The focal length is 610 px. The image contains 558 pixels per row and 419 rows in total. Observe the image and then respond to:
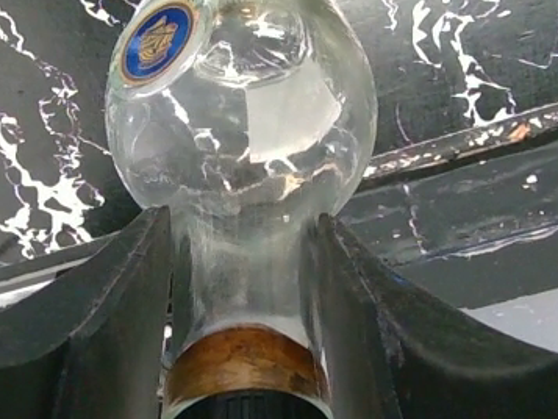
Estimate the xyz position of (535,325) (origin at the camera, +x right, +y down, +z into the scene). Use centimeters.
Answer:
(18.5, 8.3, 46.0)

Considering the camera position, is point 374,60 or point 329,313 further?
point 374,60

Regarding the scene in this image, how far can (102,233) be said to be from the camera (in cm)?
39.0

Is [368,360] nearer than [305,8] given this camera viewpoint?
Yes

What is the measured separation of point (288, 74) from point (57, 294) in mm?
91

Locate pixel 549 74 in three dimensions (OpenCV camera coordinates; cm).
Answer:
(15.1, -7.6, 34.3)

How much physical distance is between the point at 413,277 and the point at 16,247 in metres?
0.26

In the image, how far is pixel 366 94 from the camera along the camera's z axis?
0.593 ft

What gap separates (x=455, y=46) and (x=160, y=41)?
212mm

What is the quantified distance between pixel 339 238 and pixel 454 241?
0.31 metres

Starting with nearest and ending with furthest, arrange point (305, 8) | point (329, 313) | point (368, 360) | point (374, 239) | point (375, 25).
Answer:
point (368, 360) → point (329, 313) → point (305, 8) → point (375, 25) → point (374, 239)

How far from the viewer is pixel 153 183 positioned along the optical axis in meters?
0.16

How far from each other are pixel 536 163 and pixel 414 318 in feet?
1.08

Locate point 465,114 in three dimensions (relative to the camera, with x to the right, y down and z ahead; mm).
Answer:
(107, -55, 355)

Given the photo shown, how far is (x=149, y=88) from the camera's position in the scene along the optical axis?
6.23 inches

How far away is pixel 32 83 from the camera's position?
1.070 feet

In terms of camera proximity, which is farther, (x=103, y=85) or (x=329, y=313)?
(x=103, y=85)

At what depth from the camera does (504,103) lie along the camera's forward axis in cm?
35.2

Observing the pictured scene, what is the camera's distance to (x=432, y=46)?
328 mm

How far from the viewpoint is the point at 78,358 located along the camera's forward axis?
6.3cm

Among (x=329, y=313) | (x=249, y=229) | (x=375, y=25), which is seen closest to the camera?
(x=329, y=313)

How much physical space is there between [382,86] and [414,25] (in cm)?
3.8

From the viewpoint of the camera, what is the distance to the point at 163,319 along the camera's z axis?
122mm
